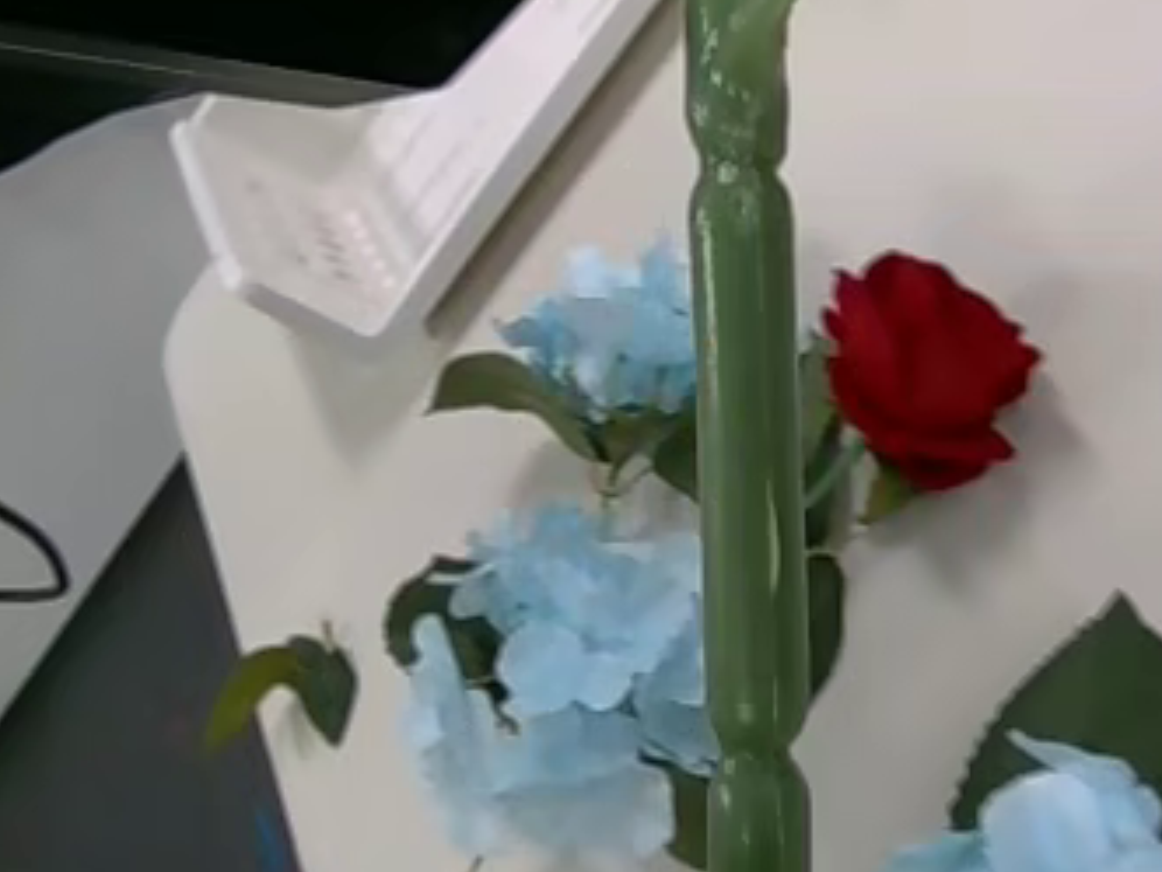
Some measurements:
**Question:** For a two-finger grasp, how wide is the red rose seen at (929, 376)?
**Answer:** Close to 0.073 m.

